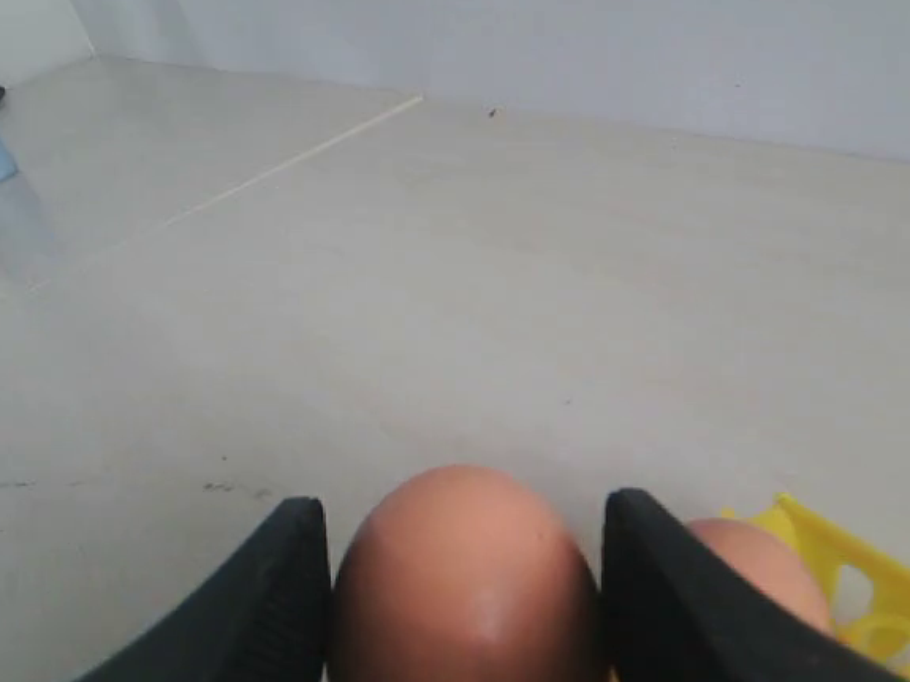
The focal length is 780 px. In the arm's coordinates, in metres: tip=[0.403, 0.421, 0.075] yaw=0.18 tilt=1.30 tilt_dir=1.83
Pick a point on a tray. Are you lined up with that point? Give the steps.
Tray: at (885, 606)
Going straight down, the gripper lands at: (463, 552)
Offset right in the picture ~ 0.077 m
Offset up in the picture ~ 0.028 m (measured parallel to the ground, though from here the point appears below the landing spot)
Picture right, in the arm's axes = (cos(yaw), sin(yaw)) = (cos(0.18), sin(0.18)) = (0.984, 0.179)
Picture up, in the arm's axes = (-sin(yaw), cos(yaw)) = (-0.179, 0.984)
Move = offset right * picture right + offset up * picture up = 0.077 * (0.984, 0.179) + 0.028 * (-0.179, 0.984) = (0.071, 0.041) m
Target = tip + move = (0.403, 0.421) + (0.071, 0.041) = (0.474, 0.462) m
Distance to move = sqrt(0.071**2 + 0.041**2) = 0.082 m
Lined up (within 0.02 m)? 0.082 >= 0.02, so no
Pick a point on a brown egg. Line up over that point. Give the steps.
Brown egg: at (470, 600)
Going straight down, the gripper lands at: (463, 552)
Offset right in the picture ~ 0.002 m
Offset up in the picture ~ -0.015 m
Picture right, in the arm's axes = (cos(yaw), sin(yaw)) = (cos(0.18), sin(0.18)) = (0.984, 0.179)
Picture up, in the arm's axes = (-sin(yaw), cos(yaw)) = (-0.179, 0.984)
Move = offset right * picture right + offset up * picture up = 0.002 * (0.984, 0.179) + (-0.015) * (-0.179, 0.984) = (0.005, -0.014) m
Target = tip + move = (0.403, 0.421) + (0.005, -0.014) = (0.408, 0.407) m
Distance to move = sqrt(0.005**2 + (-0.014)**2) = 0.015 m
Lined up before moving (within 0.02 m)? 0.015 < 0.02, so yes
